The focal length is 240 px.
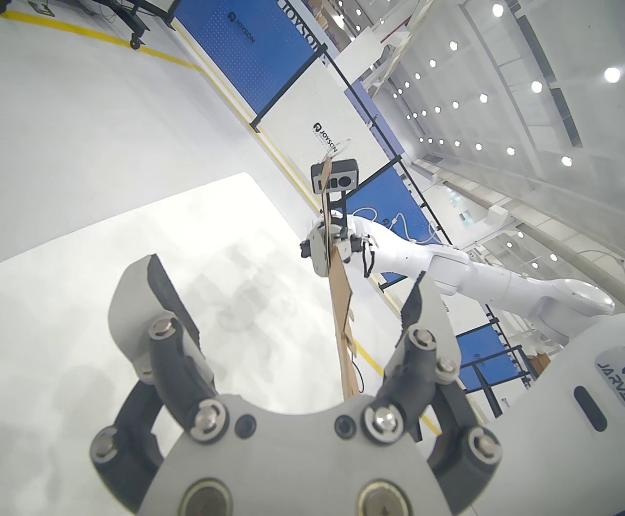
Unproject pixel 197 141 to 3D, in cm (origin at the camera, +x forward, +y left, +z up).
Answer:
(175.8, 77.7, 92.5)

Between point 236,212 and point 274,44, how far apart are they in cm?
293.8

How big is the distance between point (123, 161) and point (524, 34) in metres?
5.23

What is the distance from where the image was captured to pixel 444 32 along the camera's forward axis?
415.7 centimetres

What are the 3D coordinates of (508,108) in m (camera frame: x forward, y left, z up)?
(4.122, -4.008, 2.935)

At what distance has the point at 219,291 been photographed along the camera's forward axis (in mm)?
399

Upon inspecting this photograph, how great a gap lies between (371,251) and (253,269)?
0.25 meters

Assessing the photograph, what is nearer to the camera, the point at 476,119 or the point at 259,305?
the point at 259,305

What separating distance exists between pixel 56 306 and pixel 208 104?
8.733ft

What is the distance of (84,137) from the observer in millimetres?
1014

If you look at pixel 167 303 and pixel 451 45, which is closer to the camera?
pixel 167 303

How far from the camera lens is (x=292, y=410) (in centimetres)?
39.7

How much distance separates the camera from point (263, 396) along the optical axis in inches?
14.37

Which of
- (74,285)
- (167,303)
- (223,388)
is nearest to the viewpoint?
(167,303)

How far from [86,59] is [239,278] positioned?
6.159 ft

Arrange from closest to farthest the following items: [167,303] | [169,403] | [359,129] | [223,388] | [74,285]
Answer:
[169,403] < [167,303] < [74,285] < [223,388] < [359,129]

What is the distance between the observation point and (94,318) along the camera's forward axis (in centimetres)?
23.8

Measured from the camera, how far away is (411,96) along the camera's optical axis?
5.89 metres

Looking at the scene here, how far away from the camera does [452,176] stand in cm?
580.5

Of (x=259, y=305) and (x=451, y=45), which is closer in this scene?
(x=259, y=305)

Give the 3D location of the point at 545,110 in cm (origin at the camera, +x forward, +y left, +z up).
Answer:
(345.9, -410.9, 252.7)

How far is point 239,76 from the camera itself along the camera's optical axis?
2674mm

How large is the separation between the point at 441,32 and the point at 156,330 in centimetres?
681.1
